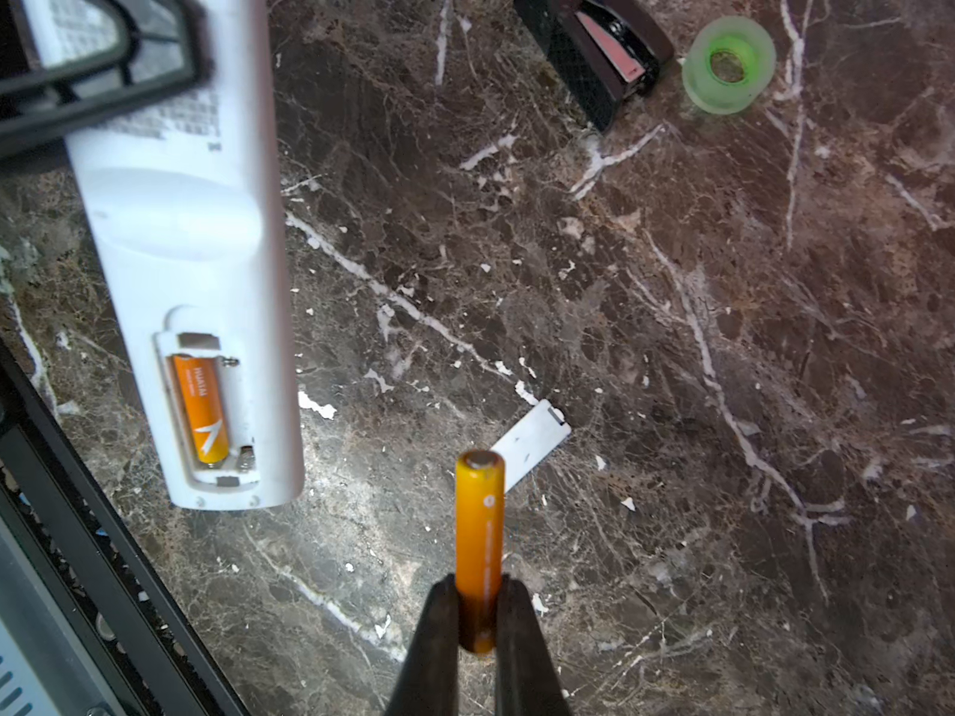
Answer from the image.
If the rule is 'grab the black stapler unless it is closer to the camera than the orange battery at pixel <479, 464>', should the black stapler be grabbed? yes
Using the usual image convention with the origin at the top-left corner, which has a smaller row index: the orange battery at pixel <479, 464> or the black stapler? the black stapler
